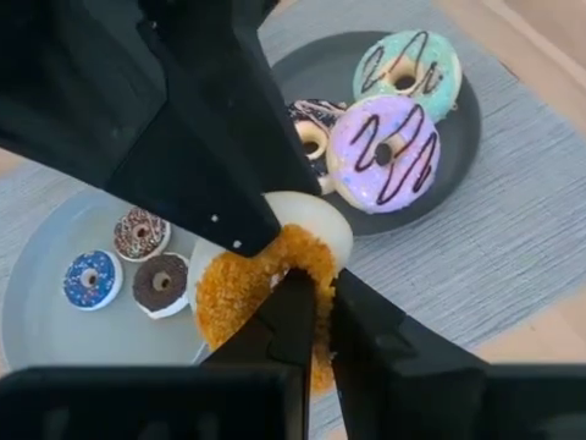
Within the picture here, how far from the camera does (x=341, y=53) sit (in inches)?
14.31

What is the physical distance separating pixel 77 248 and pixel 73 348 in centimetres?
8.5

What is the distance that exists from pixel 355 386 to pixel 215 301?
0.041 metres

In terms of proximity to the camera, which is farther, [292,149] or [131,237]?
[131,237]

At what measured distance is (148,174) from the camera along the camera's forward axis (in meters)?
0.083

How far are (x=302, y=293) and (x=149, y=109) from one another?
4.8 cm

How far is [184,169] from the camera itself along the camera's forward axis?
8.2 centimetres

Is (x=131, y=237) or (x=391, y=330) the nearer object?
(x=391, y=330)

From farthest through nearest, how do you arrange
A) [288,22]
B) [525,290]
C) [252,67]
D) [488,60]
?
[288,22] → [488,60] → [525,290] → [252,67]

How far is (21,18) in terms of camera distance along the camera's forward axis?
0.244 feet

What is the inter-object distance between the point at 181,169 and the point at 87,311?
297mm

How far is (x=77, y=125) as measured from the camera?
82 millimetres

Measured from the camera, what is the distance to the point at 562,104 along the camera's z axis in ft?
1.028

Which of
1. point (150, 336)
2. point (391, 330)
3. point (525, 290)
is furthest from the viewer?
point (150, 336)

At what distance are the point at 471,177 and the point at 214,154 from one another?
0.899 ft

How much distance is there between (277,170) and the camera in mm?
116

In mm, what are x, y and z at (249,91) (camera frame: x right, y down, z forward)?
(-13, -37, 114)

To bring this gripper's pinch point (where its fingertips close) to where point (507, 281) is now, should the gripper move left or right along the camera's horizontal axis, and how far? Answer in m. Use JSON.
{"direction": "right", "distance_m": 0.139}

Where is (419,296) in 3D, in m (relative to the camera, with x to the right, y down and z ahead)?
(0.089, 0.054, 0.282)

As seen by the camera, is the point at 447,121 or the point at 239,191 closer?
the point at 239,191

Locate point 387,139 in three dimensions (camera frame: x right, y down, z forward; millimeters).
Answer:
(65, -55, 274)

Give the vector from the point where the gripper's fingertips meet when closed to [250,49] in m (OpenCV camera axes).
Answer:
(-0.021, -0.067, 0.005)

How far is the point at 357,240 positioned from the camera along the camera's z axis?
0.305 m

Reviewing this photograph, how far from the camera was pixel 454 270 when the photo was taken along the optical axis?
11.18 inches

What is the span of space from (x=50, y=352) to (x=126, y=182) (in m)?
0.305

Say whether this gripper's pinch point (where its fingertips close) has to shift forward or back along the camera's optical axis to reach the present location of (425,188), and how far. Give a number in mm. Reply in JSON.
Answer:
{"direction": "forward", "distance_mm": 179}

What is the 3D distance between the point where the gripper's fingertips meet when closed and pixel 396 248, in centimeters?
20.0
